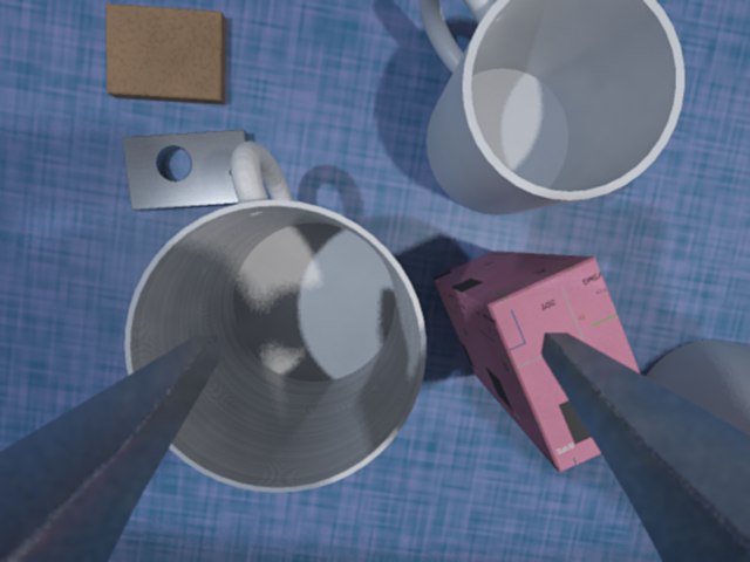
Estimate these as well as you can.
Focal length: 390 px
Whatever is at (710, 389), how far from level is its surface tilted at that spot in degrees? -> 90
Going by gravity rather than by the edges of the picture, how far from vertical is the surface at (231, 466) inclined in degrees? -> 0
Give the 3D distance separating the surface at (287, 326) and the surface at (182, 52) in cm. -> 15
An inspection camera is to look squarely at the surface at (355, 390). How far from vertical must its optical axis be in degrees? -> 90
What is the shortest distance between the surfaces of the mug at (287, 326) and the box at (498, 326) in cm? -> 2
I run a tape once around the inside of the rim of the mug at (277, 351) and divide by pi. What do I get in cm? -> 9
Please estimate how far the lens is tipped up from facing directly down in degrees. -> 6
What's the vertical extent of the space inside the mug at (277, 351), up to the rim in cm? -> 10
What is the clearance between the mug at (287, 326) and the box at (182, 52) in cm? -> 5
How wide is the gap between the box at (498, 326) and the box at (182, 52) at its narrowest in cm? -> 15
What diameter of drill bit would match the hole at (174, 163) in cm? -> 2
